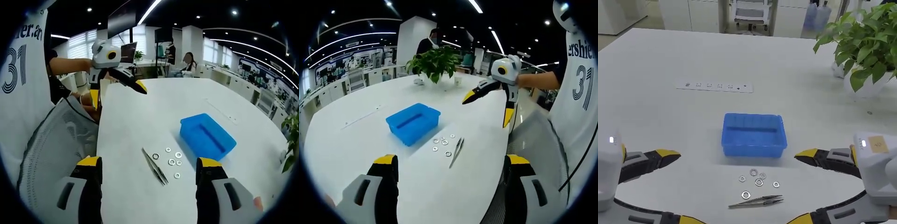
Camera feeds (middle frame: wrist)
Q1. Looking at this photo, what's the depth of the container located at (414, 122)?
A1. Maybe 36.5 cm.

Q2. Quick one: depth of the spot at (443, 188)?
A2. Estimated at 17.4 cm.

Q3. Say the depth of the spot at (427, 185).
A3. It's about 17.5 cm away.

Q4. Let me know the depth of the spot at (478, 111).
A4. Looks like 50.5 cm.

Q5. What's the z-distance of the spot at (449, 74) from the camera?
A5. Somewhere near 69.2 cm.

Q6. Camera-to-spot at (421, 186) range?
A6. Its depth is about 17.1 cm.

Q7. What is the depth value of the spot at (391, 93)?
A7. About 61.0 cm from the camera.

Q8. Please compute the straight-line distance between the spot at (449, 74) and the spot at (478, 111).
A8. About 36.9 cm, straight-line.

